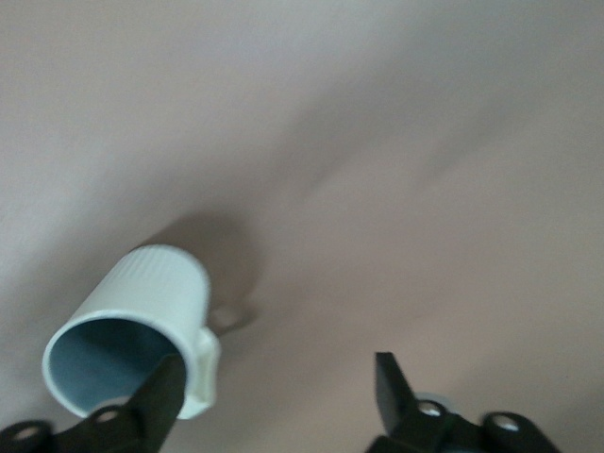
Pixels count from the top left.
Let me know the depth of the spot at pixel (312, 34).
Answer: Roughly 23.7 centimetres.
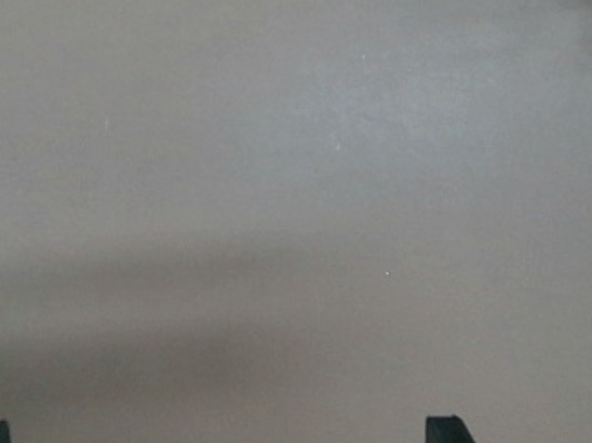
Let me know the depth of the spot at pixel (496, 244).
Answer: Roughly 58.3 centimetres.
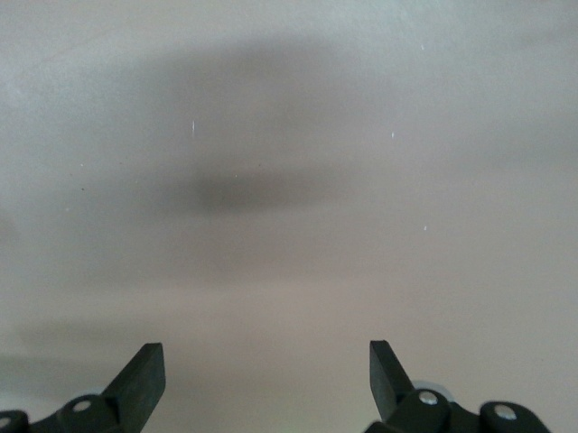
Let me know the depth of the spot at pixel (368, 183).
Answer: Roughly 35.7 centimetres.
